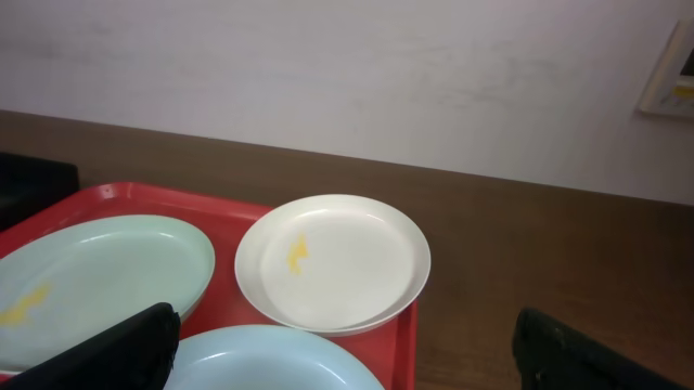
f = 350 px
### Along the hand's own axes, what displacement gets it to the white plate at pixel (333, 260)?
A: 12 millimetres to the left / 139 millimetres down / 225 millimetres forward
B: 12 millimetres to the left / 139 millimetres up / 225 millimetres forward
A

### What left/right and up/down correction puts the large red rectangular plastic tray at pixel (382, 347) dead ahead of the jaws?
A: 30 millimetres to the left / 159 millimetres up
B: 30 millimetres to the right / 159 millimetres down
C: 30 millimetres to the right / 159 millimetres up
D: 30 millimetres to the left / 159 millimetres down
B

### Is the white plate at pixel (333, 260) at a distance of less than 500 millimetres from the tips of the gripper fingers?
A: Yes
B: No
A

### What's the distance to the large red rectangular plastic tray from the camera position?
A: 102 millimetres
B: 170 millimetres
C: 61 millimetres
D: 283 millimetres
D

